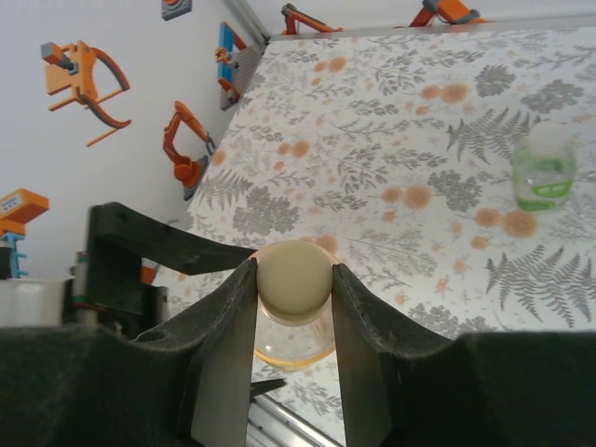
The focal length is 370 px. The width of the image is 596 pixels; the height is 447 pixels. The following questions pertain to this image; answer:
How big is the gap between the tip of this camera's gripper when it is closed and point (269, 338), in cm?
4.0

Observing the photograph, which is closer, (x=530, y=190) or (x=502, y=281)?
(x=530, y=190)

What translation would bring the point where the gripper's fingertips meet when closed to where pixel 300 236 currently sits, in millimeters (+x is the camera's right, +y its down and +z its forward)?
(3, 6, 512)

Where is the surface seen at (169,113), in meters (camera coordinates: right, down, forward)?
(-0.289, -0.243, 0.813)

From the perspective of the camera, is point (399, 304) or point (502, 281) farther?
point (399, 304)

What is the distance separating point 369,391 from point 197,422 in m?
0.033

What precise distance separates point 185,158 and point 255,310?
805 millimetres

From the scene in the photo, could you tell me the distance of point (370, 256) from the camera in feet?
1.916

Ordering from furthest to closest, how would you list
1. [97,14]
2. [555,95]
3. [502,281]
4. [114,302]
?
[97,14]
[555,95]
[502,281]
[114,302]

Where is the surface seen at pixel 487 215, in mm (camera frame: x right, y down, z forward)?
(268, -9, 520)

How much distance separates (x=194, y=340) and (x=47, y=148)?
0.726 m

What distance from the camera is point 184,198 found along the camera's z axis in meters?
0.902

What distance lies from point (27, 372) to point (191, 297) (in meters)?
0.740

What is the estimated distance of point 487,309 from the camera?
47.9cm

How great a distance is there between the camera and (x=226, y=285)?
0.113 m

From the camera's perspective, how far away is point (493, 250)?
50.1cm

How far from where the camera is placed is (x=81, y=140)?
26.80 inches

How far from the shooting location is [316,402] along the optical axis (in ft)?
1.778

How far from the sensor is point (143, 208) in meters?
0.819

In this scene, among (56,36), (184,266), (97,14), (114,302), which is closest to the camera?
(114,302)

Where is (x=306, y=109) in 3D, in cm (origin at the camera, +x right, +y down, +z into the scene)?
(1.5, -23.5, 76.5)

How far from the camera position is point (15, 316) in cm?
14.7

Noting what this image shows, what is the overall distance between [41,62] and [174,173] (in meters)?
0.327

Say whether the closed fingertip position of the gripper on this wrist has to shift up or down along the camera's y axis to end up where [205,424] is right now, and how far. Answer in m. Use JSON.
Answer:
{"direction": "down", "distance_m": 0.020}

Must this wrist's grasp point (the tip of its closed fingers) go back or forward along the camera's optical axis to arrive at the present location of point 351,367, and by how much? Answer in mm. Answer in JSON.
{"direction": "back", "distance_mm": 54}

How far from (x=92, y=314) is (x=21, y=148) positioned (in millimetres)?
566

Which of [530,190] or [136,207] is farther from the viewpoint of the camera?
[136,207]
